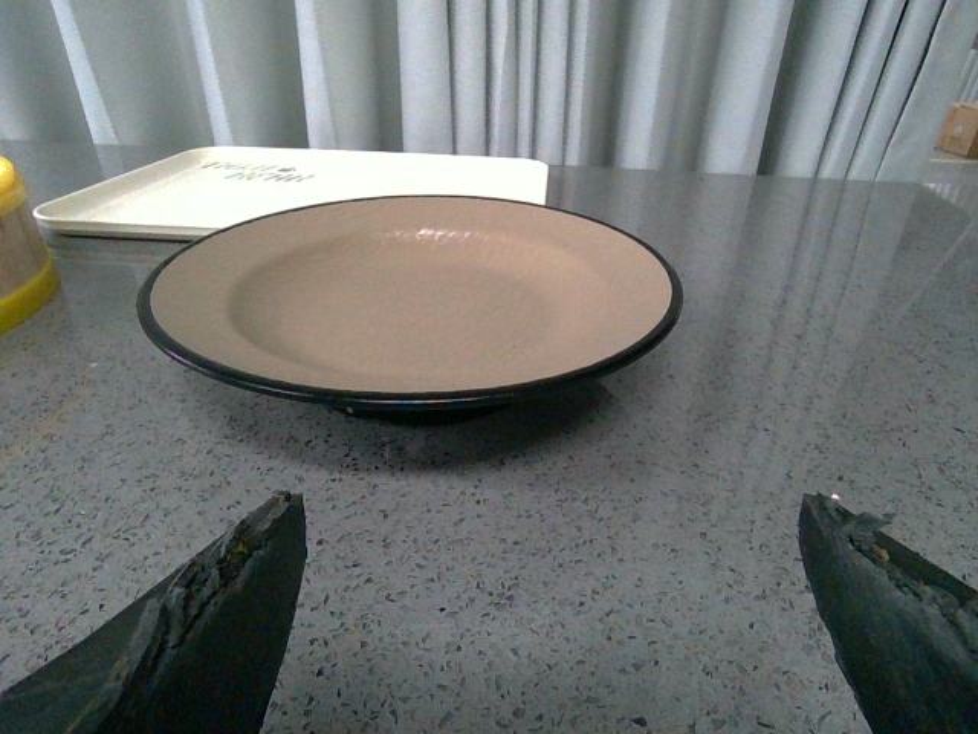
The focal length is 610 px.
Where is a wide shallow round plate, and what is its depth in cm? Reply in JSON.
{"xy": [399, 302], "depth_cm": 30.8}
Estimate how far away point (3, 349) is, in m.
0.299
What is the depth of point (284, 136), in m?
0.739
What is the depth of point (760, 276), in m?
0.405
